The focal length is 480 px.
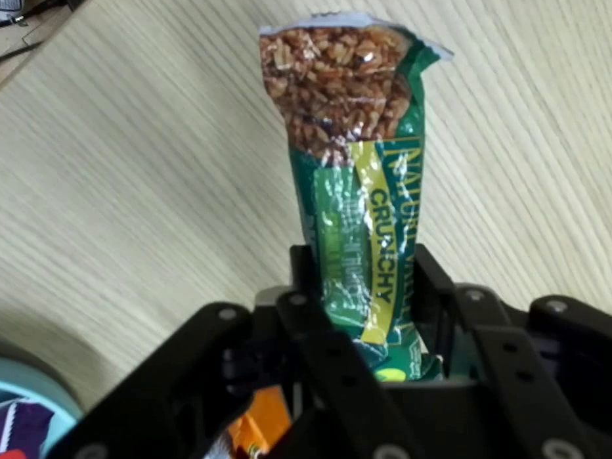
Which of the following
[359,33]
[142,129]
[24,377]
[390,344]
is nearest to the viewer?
[359,33]

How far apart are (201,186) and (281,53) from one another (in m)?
0.096

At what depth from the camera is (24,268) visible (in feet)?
0.722

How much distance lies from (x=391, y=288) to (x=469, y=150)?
0.119 metres

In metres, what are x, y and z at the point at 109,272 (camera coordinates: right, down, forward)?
(-0.097, 0.021, 0.231)

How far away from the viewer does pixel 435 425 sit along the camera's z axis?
0.289 feet

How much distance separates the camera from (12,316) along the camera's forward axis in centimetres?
23.0

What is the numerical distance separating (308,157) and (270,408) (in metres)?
0.143

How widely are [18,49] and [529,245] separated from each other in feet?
3.117

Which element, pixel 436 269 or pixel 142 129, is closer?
pixel 436 269

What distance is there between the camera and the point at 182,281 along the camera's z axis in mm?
243

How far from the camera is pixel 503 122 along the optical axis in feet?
0.793

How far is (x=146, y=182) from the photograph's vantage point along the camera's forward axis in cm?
21.5

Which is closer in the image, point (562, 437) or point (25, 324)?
point (562, 437)

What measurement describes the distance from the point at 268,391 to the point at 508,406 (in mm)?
176

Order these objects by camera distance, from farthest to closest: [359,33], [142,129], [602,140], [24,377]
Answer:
[602,140] → [24,377] → [142,129] → [359,33]

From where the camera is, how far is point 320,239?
0.151 meters

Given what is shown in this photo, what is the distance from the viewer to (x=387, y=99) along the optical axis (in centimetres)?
13.9

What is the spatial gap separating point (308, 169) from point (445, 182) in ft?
0.411

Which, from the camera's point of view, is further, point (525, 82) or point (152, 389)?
point (525, 82)

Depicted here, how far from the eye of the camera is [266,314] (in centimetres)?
12.9

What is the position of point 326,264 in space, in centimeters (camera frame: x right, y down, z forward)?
(0.6, 1.1, 15.3)

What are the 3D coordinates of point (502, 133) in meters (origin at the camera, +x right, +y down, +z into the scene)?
(0.096, -0.047, 0.245)
